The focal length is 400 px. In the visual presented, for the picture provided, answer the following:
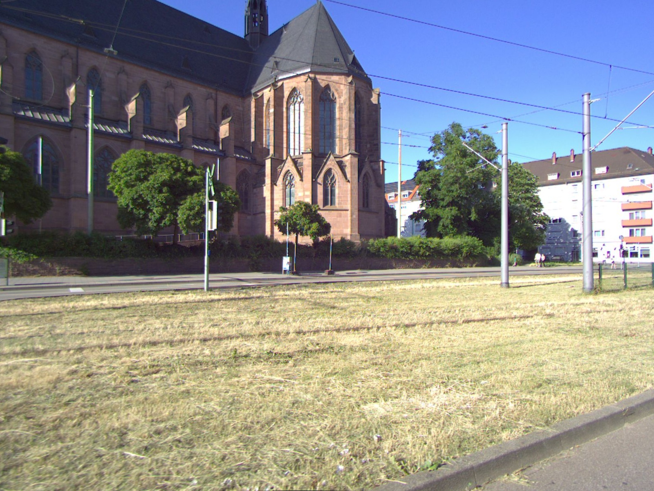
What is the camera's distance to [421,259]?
4129 centimetres

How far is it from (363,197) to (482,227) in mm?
21486

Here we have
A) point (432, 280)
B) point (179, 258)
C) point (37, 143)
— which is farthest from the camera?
point (37, 143)

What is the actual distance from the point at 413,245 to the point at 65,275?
99.0 feet

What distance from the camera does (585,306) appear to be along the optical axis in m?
10.7

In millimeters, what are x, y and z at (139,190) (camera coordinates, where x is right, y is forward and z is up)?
(-11820, 24852, 3322)

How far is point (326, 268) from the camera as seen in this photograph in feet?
101

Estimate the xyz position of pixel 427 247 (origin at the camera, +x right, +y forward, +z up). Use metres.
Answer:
(10.22, 41.67, -0.18)

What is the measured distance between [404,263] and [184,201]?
2146 centimetres

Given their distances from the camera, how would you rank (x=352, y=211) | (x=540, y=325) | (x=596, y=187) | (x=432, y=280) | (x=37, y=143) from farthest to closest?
(x=596, y=187) → (x=352, y=211) → (x=37, y=143) → (x=432, y=280) → (x=540, y=325)

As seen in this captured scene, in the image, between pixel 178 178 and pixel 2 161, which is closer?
pixel 2 161

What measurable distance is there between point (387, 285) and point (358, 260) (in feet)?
67.1

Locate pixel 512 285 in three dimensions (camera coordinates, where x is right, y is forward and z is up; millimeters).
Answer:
(7265, 16184, -1520)

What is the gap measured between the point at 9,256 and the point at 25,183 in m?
4.30

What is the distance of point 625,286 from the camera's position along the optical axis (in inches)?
632

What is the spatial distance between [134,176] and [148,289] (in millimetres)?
13472

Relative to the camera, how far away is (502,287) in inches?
609

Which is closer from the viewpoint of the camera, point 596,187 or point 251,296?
point 251,296

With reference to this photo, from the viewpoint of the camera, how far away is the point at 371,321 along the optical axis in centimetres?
827

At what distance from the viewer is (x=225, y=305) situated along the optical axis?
10.8 metres

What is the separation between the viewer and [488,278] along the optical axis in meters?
20.8

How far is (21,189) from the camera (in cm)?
2219

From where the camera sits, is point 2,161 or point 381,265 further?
point 381,265
